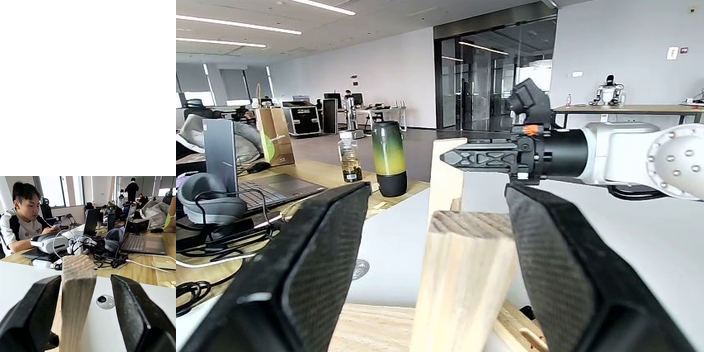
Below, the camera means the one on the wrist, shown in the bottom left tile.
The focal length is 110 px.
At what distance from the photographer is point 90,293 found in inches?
3.55

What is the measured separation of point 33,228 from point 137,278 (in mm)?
1054

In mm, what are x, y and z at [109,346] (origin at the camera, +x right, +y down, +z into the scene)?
(47, 175, 229)

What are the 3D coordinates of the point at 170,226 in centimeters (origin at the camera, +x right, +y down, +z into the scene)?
(69.0, -31.1, 96.5)

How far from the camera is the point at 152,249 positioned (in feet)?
2.14

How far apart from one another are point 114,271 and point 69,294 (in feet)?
1.40

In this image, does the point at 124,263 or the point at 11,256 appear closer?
the point at 124,263

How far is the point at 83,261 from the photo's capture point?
10.9 cm

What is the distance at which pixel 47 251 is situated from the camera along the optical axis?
633 mm

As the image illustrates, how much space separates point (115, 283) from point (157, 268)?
47.7 cm

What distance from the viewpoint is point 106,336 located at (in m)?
0.25

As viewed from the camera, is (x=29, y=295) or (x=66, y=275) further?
(x=66, y=275)

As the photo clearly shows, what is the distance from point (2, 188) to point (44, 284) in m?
1.99

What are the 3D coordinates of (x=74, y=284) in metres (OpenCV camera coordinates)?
(-0.010, 0.015, 0.083)

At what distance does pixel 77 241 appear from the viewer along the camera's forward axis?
0.60m

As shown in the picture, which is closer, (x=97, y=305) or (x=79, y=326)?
(x=79, y=326)

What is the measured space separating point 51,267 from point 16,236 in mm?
647

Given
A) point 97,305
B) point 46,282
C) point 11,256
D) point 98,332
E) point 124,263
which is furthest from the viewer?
point 11,256

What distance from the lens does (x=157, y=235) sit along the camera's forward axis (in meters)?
0.91

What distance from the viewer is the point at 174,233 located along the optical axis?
924mm

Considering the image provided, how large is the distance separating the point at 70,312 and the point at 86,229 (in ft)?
3.09

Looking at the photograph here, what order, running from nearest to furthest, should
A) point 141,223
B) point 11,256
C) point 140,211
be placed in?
point 11,256
point 141,223
point 140,211

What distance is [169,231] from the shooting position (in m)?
0.98
